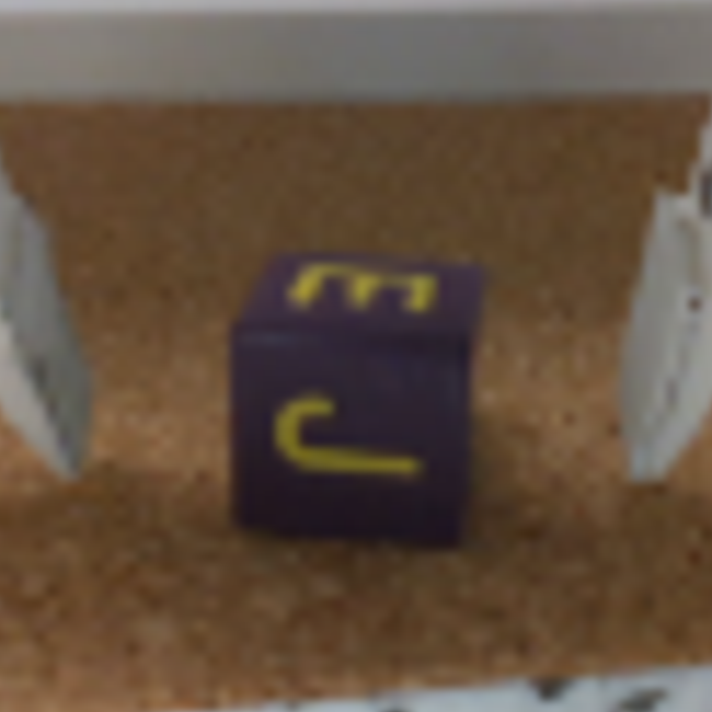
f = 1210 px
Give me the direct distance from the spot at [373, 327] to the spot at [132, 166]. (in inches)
Looks like 7.9 inches.
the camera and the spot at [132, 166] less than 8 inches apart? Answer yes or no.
no
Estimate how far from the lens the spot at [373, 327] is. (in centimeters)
I'd say 17.5 centimeters.
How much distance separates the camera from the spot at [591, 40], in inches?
It's roughly 17.6 inches from the lens.
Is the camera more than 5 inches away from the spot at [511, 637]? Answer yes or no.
yes
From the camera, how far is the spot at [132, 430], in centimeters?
Its depth is about 21.6 centimeters.
